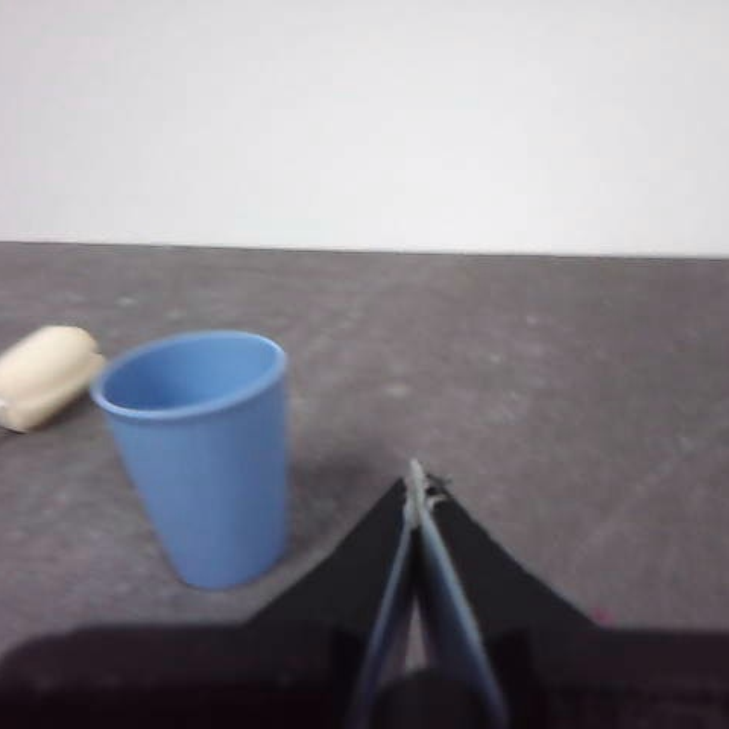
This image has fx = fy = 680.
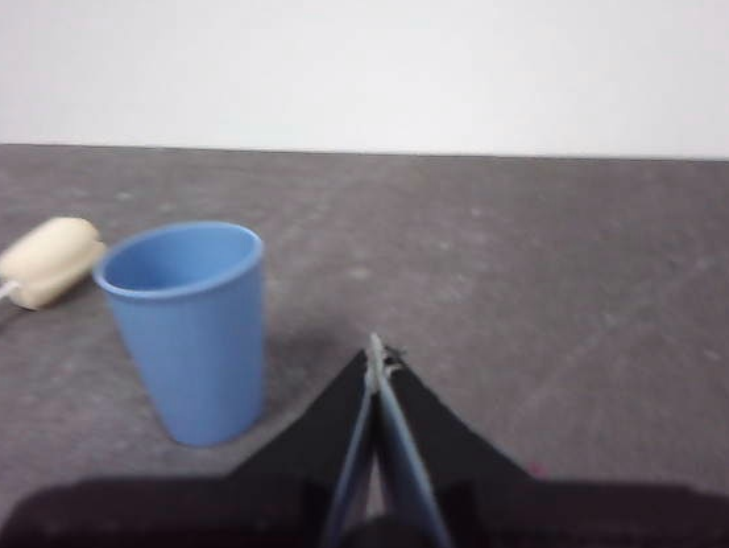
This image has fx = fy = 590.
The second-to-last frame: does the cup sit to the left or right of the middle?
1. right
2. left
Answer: 2
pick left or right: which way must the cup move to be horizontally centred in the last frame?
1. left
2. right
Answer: 2
